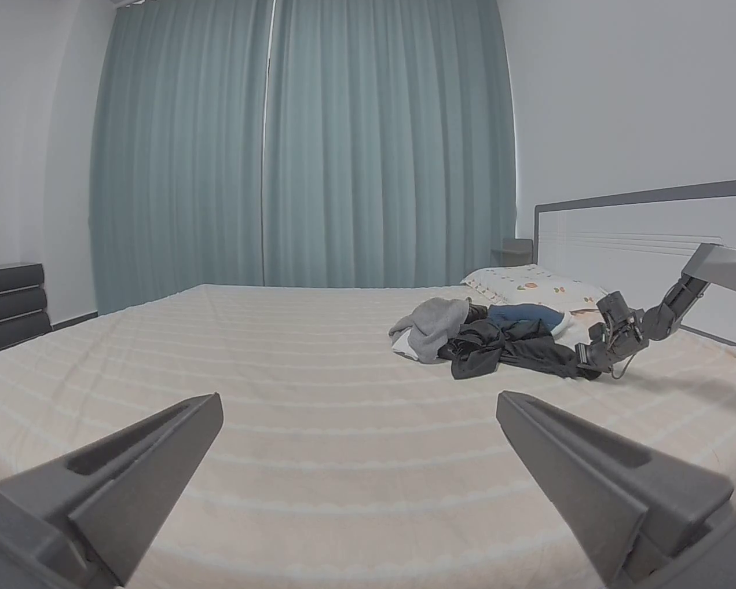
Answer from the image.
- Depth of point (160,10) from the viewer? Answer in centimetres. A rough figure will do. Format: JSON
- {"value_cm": 149}
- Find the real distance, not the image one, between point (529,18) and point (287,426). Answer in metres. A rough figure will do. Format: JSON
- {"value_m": 2.31}
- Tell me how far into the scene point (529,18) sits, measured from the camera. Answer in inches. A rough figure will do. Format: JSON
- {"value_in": 48}
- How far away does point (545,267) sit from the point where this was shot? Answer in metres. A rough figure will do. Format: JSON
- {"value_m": 1.50}
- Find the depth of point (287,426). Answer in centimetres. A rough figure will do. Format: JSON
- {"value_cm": 47}
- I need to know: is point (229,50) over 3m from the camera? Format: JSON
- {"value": false}
